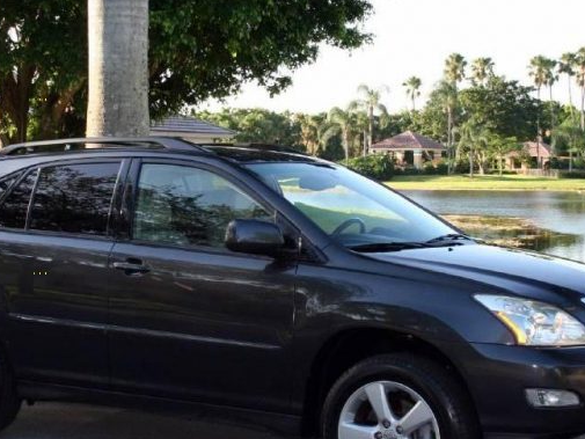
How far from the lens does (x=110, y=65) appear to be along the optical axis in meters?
10.3

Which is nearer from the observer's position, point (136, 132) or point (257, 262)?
point (257, 262)

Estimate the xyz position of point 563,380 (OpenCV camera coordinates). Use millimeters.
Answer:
(1273, 756, 5255)

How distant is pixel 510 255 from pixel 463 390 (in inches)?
42.5

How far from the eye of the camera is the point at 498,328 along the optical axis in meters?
5.35

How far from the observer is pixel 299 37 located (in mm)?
18729

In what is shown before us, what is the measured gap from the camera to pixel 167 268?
6.20m

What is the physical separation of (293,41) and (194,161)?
1266 cm

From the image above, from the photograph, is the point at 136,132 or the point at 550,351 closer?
the point at 550,351

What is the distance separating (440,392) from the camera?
17.7ft

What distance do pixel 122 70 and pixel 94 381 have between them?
4.54m

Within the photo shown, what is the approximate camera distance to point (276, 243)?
5774 millimetres

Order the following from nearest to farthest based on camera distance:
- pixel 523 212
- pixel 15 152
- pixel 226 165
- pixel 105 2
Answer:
pixel 226 165, pixel 15 152, pixel 105 2, pixel 523 212

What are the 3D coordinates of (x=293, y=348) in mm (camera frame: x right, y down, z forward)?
(6, 671, 5798)

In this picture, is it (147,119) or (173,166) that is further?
(147,119)

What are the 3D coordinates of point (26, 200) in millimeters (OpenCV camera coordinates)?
(-1689, -117, 7003)

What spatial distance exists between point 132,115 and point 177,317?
470 cm

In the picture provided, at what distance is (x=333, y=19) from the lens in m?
19.3

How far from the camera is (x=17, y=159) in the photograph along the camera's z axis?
23.7 feet

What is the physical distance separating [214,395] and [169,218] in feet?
3.49

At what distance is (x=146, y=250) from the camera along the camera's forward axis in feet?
20.8

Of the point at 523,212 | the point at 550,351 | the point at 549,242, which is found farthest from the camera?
the point at 523,212

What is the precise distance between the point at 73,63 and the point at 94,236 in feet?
36.7
